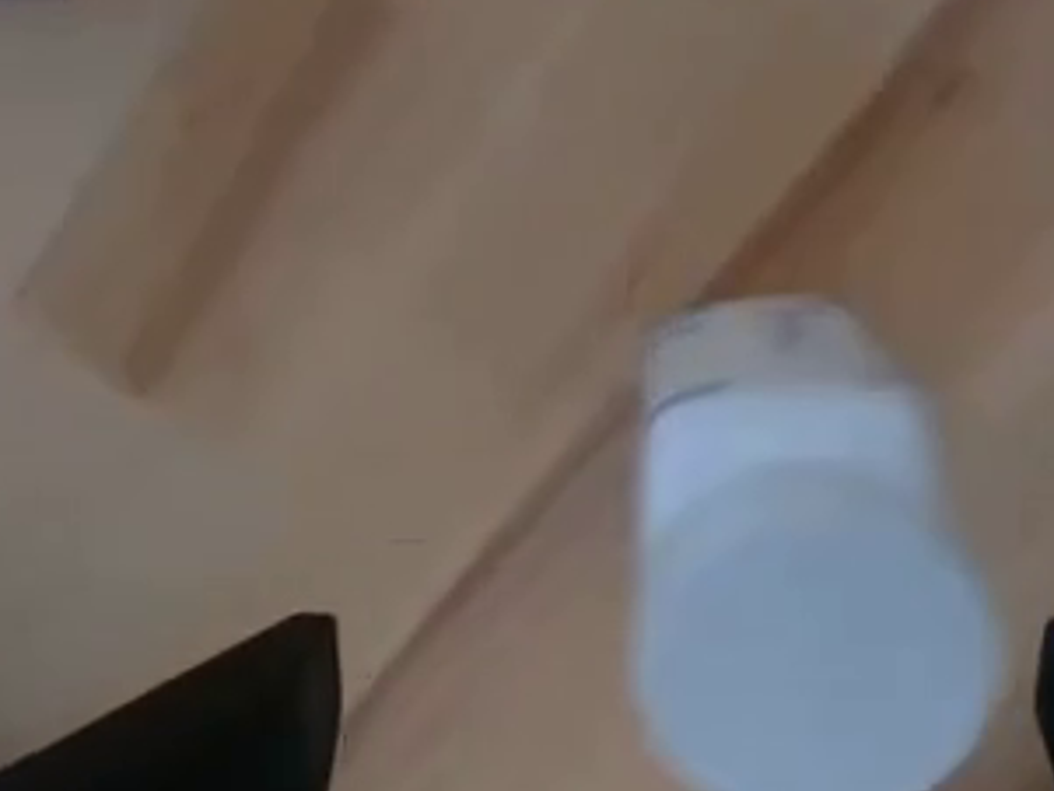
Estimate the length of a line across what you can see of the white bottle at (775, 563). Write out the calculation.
Physical size ≈ 3.6 cm
Opposite edges: (639, 563), (968, 563)
Size in the image = 968 - 639 = 329 px
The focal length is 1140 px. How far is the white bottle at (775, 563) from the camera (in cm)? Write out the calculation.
Distance from the camera = focal length · physical size / size in the image = 1140 · 3.6 / 329 = 12.5 cm
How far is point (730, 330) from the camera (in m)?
0.172
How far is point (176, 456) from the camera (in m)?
0.206
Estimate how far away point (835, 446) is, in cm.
13.0
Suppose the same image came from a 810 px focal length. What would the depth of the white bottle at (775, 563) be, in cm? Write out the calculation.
Distance from the camera = focal length · physical size / size in the image = 810 · 3.6 / 329 = 8.9 cm
